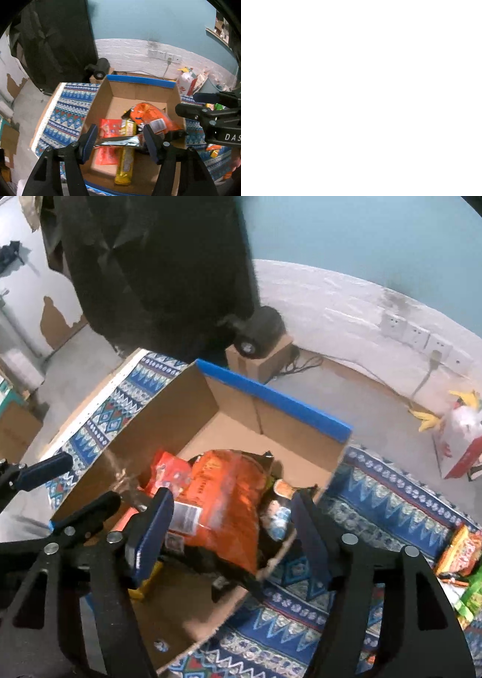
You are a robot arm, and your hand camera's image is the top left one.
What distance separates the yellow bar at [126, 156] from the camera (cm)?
Around 19.9 cm
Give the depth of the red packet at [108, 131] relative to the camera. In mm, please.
Around 259 mm
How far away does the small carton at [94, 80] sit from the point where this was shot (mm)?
Around 835 mm
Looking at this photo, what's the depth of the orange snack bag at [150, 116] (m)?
Around 0.169 m
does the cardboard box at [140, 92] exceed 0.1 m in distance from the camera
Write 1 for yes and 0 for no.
1
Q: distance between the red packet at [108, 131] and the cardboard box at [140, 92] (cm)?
Around 16.7 cm
